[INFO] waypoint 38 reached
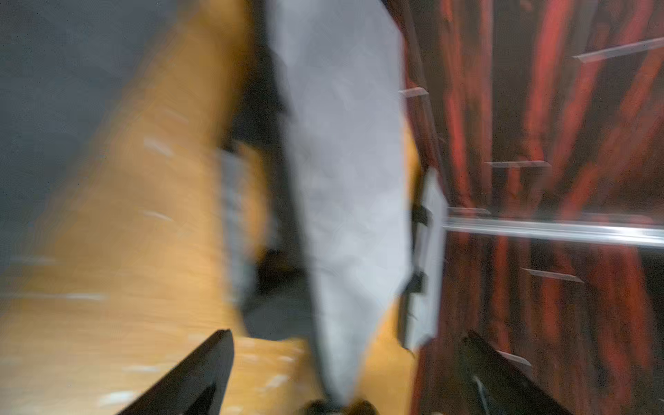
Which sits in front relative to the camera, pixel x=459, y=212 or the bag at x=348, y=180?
the bag at x=348, y=180
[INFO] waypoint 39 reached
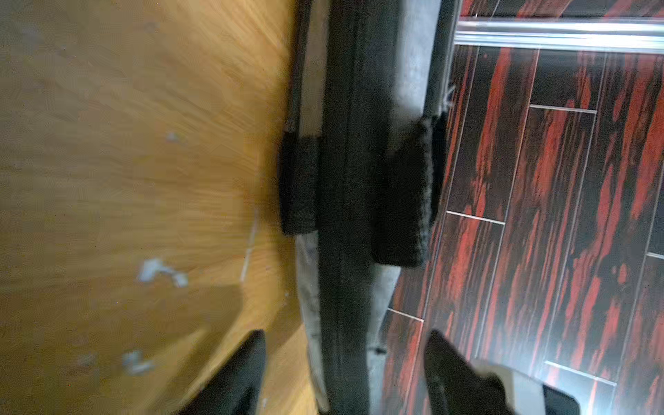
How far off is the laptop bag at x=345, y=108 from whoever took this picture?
84 millimetres
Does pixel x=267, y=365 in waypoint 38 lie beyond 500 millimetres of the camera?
no
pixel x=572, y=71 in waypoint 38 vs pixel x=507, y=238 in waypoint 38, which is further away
pixel x=507, y=238 in waypoint 38
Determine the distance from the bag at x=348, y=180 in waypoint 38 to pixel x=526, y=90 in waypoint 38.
391 millimetres
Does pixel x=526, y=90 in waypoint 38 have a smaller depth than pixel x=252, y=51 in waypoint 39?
no
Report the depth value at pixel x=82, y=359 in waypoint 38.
114 millimetres
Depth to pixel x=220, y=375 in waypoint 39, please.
69 millimetres
